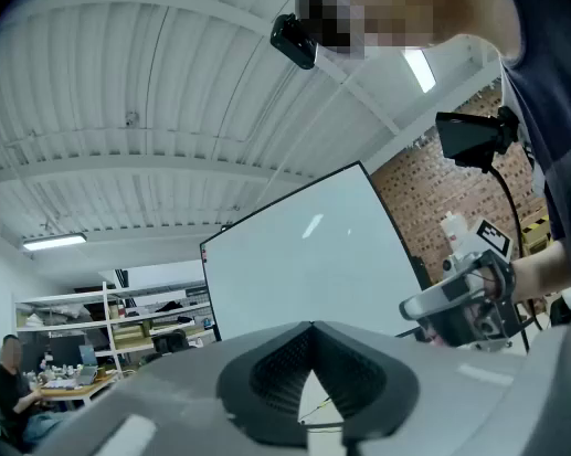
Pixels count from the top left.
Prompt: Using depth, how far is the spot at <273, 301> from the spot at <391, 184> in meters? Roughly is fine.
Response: 2.3

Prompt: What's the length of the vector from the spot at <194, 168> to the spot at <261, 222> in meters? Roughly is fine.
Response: 1.5

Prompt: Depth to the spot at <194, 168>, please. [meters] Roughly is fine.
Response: 1.8

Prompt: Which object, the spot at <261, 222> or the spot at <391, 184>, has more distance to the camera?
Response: spot at <391, 184>

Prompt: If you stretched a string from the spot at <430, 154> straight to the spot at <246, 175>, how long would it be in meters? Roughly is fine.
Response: 2.4

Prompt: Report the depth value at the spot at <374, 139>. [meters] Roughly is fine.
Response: 2.3

